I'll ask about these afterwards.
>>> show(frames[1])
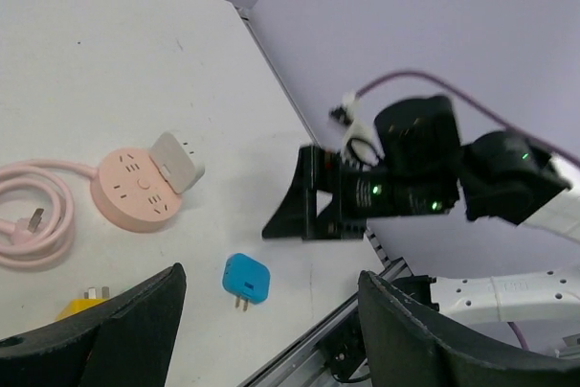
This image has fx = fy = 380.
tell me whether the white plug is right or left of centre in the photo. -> Left
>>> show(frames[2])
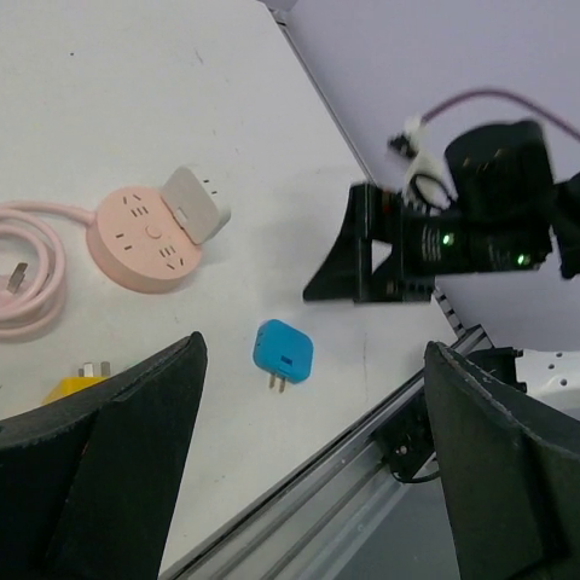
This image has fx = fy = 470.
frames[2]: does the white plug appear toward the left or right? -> Left
